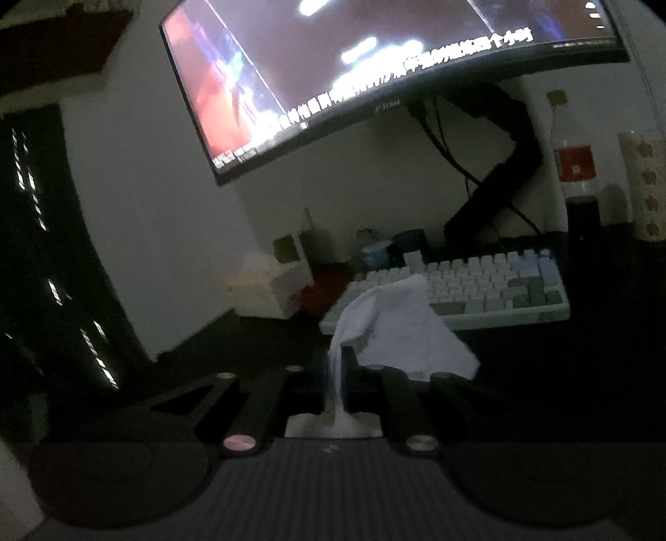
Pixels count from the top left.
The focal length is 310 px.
The estimated depth of the surface at <182, 375> from the camera is 43.2 cm.
Weighing the surface at <292, 523> against the surface at <408, 338> for camera distance, the nearer is the surface at <292, 523>.
Between the surface at <463, 313> and the surface at <66, 223>, the one lying at greater depth is the surface at <66, 223>.
From the viewpoint of this photo, the surface at <130, 326> is 110.0 cm away.
From where the picture was taken, the surface at <329, 93> is about 32.6 cm away.
The estimated distance from the surface at <66, 223> to the surface at <130, 326> is 50.3 cm.
